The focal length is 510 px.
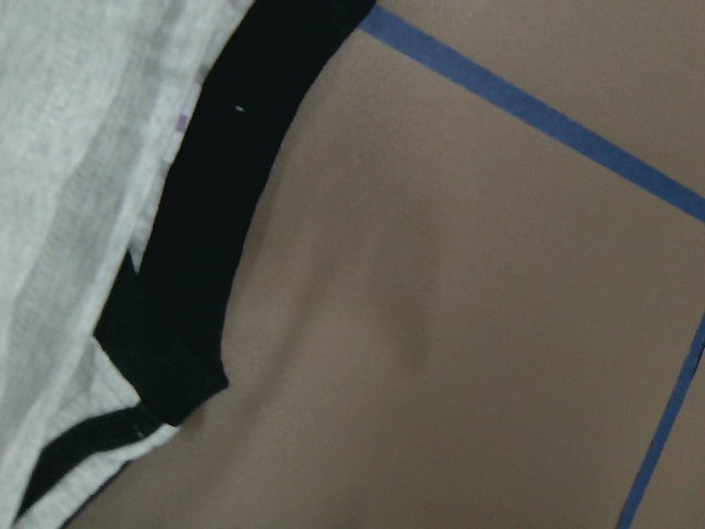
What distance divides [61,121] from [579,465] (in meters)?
0.25

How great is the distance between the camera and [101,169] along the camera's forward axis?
0.15 metres

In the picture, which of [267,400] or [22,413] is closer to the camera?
[22,413]

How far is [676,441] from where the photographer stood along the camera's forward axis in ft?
0.85

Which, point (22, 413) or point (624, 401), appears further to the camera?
point (624, 401)

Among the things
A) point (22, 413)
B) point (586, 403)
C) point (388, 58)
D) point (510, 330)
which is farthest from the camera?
point (586, 403)

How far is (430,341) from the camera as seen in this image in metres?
0.20

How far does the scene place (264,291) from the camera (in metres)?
0.17

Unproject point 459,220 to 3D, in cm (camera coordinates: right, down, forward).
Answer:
(4.0, -1.6, 19.5)

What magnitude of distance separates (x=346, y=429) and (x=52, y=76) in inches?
5.95

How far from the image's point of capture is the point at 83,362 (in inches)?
6.14

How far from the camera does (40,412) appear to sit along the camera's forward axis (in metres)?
0.15

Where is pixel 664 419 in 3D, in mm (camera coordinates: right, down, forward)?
(154, 78, 252)

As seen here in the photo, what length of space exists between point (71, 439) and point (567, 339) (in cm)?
19.4

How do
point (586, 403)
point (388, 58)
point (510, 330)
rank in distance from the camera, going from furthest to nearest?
point (586, 403), point (510, 330), point (388, 58)

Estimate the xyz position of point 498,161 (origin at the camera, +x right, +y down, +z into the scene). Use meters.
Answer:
(0.056, -0.039, 0.196)

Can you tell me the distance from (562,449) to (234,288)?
167mm

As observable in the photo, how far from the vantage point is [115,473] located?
0.541ft

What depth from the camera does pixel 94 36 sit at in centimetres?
14.4

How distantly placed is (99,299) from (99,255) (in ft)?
0.04

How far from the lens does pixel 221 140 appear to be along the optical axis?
6.30 inches

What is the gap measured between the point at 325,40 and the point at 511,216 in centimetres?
9.7
